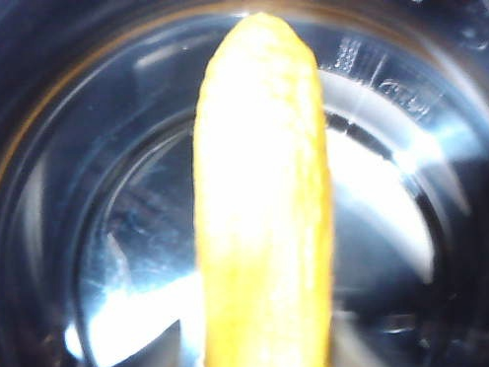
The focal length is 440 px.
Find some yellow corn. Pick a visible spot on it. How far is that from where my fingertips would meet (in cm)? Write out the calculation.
Where the fingertips would meet: at (264, 321), depth ≈ 13.4 cm
Yellow corn: at (262, 227), depth ≈ 10.5 cm
Ahead = object depth - fingertip depth = 10.5 - 13.4 = -2.9 cm
Right of the fingertips ≈ 0.0 cm
Down from the fingertips ≈ -2.8 cm
Straight-line distance = √(ahead² + right² + down²) = √((-2.9)² + 0.0² + (-2.8)²) = 4.0 cm
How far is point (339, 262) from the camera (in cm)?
17.1
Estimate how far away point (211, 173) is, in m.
0.106
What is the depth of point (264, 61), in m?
0.109
